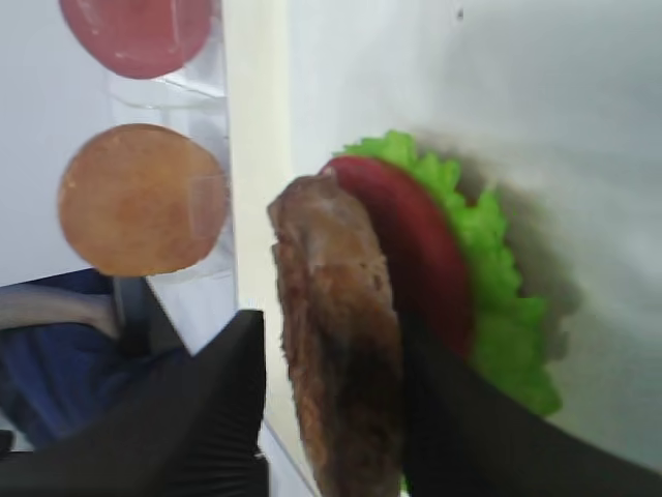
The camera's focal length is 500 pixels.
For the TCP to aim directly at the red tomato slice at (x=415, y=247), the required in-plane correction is 0.02 metres right and 0.02 metres up.
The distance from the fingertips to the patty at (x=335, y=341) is 0.02 metres.
